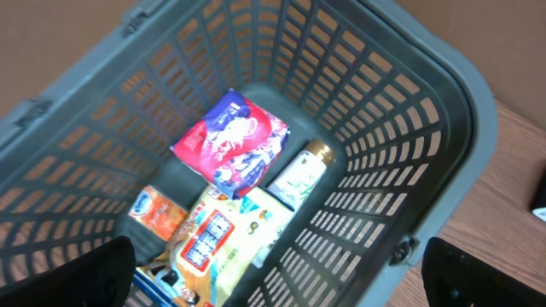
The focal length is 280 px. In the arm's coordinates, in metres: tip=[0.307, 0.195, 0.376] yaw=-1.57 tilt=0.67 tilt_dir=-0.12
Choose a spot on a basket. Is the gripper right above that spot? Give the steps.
Basket: pixel (338, 63)
Spot straight below the gripper: (251, 221)
Gap right in the picture ≈ 0.095 m
Gap up in the picture ≈ 0.187 m
Picture right, in the arm's axes = (cos(yaw), sin(yaw)) = (cos(-1.57), sin(-1.57)) = (0.001, -1.000)
Picture up, in the arm's axes = (-sin(yaw), cos(yaw)) = (1.000, 0.001)
Move = gap right × picture right + gap up × picture up = 0.095 × (0.001, -1.000) + 0.187 × (1.000, 0.001) = (0.187, -0.095) m
Target = tip + move = (0.307, 0.195) + (0.187, -0.095) = (0.494, 0.100) m
Length of the move = √(0.187² + (-0.095)²) = 0.210 m
Lined up (within 0.02 m)? 0.210 ≥ 0.02, so no
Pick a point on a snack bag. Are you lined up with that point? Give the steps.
Snack bag: pixel (230, 147)
Spot straight below the gripper: (251, 221)
Gap right in the picture ≈ -0.032 m
Gap up in the picture ≈ 0.101 m
Picture right, in the arm's axes = (cos(yaw), sin(yaw)) = (cos(-1.57), sin(-1.57)) = (0.001, -1.000)
Picture up, in the arm's axes = (-sin(yaw), cos(yaw)) = (1.000, 0.001)
Move = gap right × picture right + gap up × picture up = -0.032 × (0.001, -1.000) + 0.101 × (1.000, 0.001) = (0.101, 0.032) m
Target = tip + move = (0.307, 0.195) + (0.101, 0.032) = (0.408, 0.227) m
Length of the move = √(0.101² + 0.032²) = 0.106 m
Lined up (within 0.02 m)? 0.106 ≥ 0.02, so no
